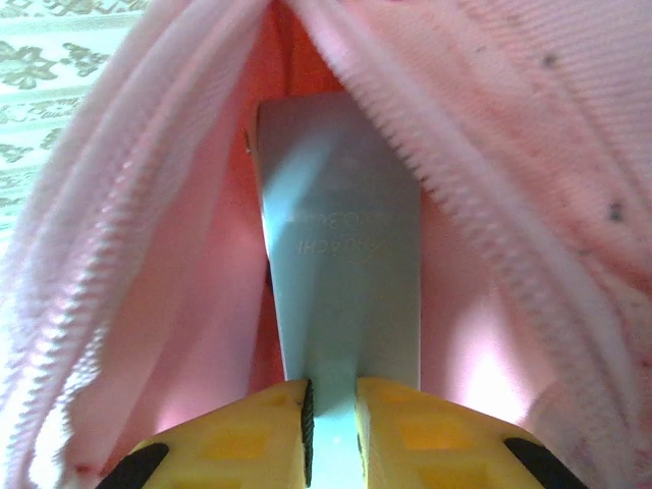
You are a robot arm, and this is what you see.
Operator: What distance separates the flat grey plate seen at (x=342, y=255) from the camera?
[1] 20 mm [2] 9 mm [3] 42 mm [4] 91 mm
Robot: [4] 91 mm
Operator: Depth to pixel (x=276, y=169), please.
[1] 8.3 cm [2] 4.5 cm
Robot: [1] 8.3 cm
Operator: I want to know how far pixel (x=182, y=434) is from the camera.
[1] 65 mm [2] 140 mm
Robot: [1] 65 mm
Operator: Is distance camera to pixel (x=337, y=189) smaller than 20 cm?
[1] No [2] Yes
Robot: [2] Yes
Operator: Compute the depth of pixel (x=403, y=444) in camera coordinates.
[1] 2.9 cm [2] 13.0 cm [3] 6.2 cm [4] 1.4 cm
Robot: [3] 6.2 cm
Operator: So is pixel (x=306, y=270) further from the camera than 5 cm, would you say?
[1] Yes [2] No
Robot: [1] Yes
